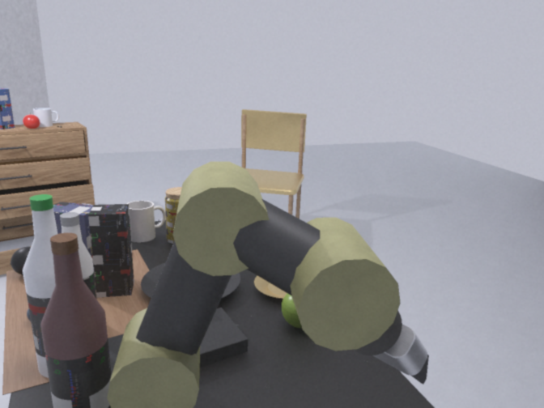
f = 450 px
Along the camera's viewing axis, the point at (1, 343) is 197.1cm out.
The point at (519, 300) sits 239.7cm from the camera.
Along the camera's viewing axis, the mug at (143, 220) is 127.5cm out.
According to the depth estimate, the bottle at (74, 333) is 57.5cm from the camera.
